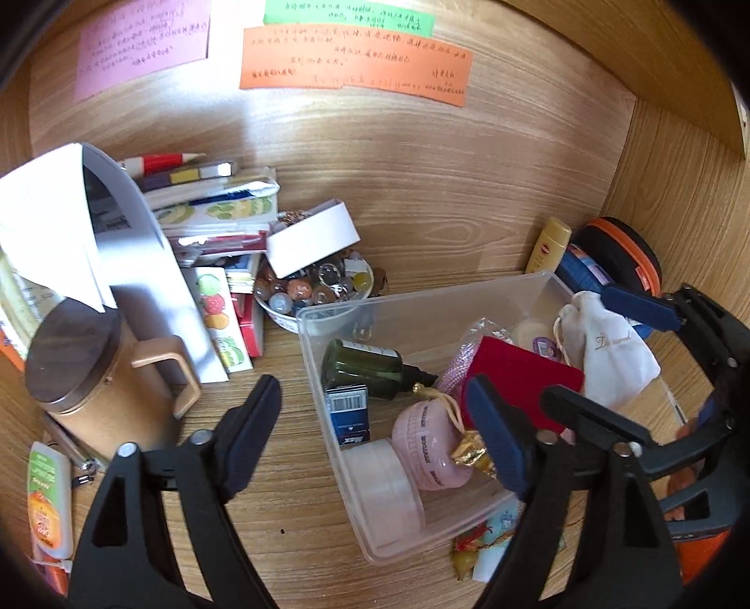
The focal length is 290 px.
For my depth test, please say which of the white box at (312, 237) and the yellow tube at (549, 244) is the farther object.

The yellow tube.

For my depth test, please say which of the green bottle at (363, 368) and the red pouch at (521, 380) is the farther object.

The green bottle.

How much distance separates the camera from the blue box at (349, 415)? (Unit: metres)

0.18 metres.

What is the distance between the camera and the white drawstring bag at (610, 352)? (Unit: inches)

6 inches.

